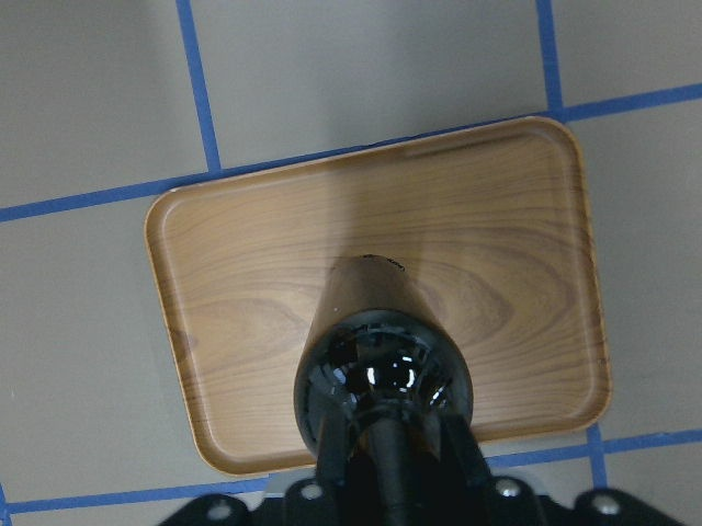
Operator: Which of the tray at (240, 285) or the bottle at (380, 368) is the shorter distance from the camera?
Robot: bottle
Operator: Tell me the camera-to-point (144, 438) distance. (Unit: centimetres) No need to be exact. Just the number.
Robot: 41
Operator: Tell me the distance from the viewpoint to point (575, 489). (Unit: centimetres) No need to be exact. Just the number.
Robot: 38
